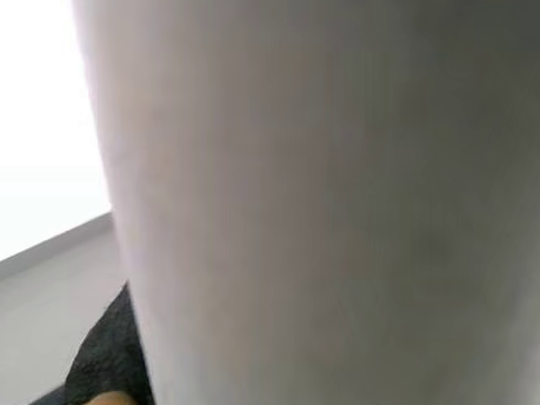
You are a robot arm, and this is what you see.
Query: what is distance of the white leg at <342, 184> to the camera
Give it in m.
Result: approximately 0.046 m
Query: How far does the spot at <539, 155> lie from the point of view of this shot in m?
Result: approximately 0.045 m
Query: Distance of the spot at <420, 286> from the lens in m?
Result: approximately 0.050 m
Query: From where this photo was taken, how far away is the spot at <166, 345> in m?
Result: approximately 0.065 m
Query: Estimate how far from the lens the spot at <118, 366> is. Give it in m.
Result: approximately 0.069 m
